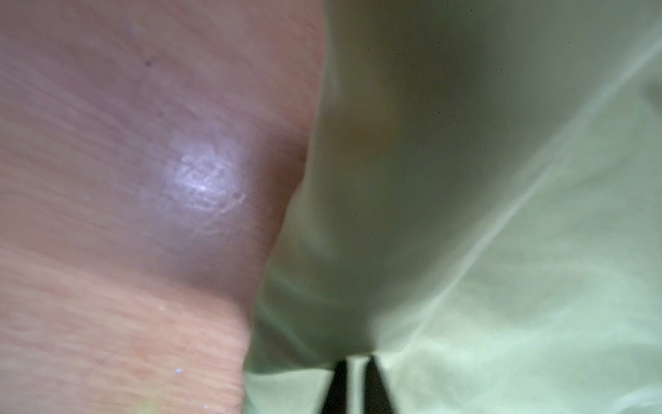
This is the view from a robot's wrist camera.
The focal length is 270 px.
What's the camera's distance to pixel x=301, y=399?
10.4 cm

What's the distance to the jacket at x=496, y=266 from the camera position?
8.6 cm

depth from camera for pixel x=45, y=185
7.5 cm

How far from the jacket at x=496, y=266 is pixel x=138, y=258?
11.5 cm

